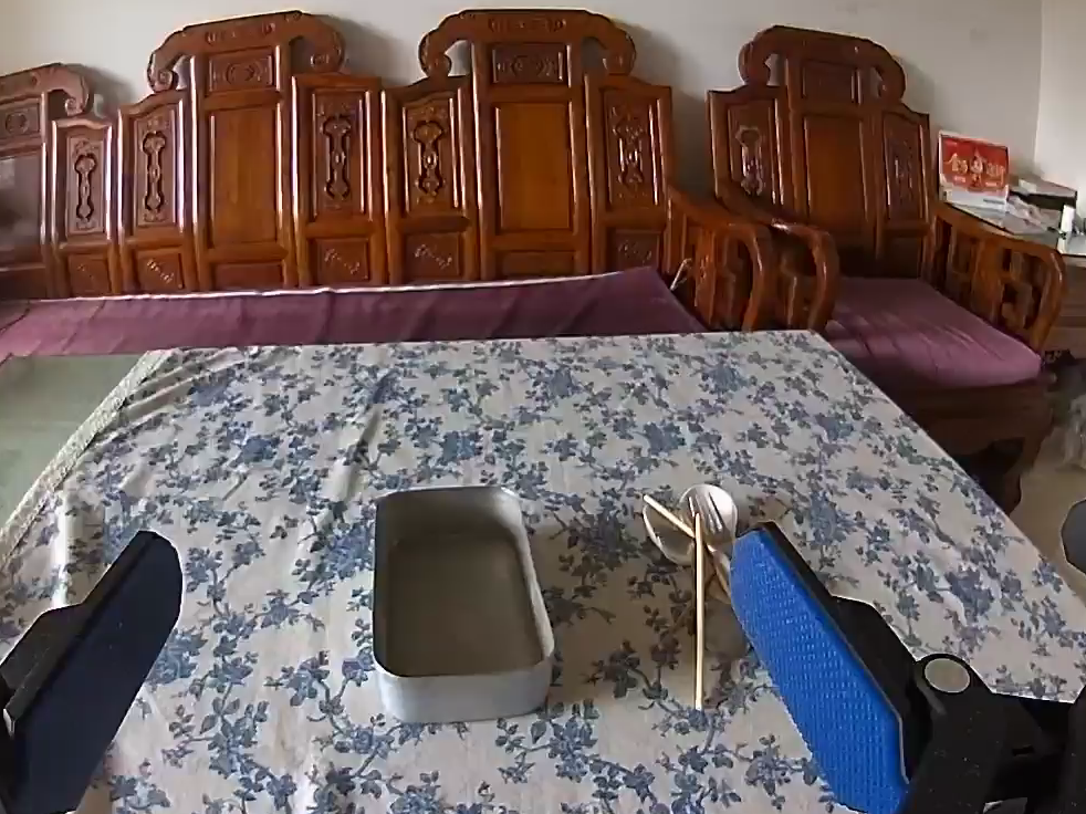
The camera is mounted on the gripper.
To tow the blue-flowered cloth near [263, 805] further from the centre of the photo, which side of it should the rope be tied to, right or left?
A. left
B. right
A. left
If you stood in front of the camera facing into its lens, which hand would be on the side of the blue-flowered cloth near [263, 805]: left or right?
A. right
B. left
A. right
